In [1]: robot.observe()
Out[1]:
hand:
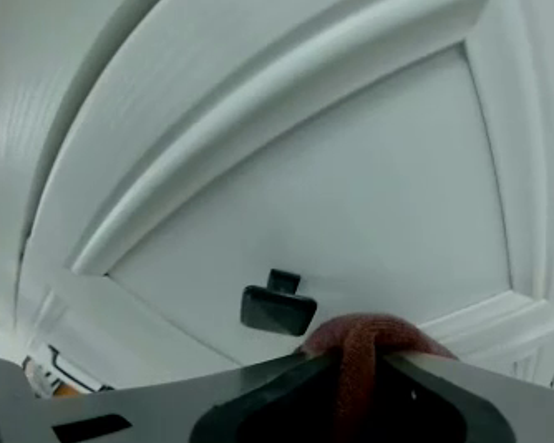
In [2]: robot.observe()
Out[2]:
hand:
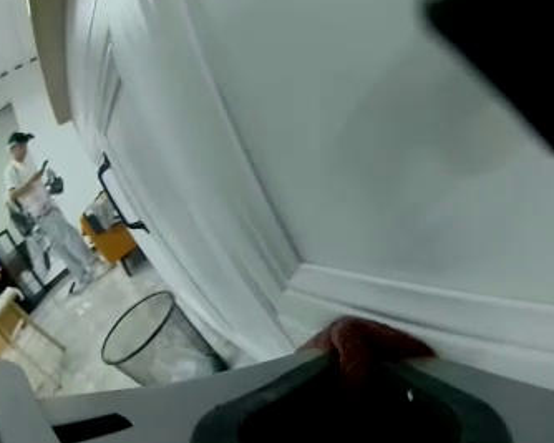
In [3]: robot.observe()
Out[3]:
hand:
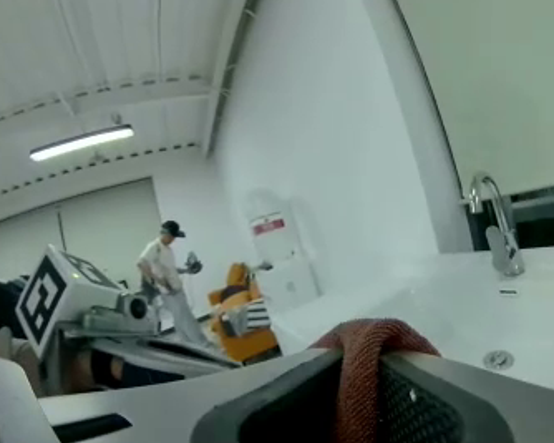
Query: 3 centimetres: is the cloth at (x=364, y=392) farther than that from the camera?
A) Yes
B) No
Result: A
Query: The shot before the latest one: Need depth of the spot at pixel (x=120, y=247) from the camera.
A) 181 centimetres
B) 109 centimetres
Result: A
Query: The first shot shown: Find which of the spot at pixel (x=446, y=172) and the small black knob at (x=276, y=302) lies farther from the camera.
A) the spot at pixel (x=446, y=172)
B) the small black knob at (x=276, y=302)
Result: B
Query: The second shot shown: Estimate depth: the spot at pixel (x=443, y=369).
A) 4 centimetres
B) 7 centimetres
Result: B
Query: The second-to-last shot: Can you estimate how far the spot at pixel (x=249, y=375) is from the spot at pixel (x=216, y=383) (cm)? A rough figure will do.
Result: 1 centimetre
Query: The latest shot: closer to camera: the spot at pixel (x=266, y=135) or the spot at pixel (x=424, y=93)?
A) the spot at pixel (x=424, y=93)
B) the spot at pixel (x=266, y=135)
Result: A
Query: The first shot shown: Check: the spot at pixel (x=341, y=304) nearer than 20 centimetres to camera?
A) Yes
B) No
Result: A
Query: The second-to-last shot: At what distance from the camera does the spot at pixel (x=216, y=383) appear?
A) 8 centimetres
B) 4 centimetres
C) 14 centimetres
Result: A
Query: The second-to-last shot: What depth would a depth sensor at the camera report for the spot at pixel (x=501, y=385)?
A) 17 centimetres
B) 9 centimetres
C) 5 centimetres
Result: C
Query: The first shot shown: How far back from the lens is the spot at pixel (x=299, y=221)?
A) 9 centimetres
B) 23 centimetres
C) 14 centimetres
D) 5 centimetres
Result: A
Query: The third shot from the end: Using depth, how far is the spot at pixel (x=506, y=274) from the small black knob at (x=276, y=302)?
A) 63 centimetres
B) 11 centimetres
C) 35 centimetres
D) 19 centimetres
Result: B
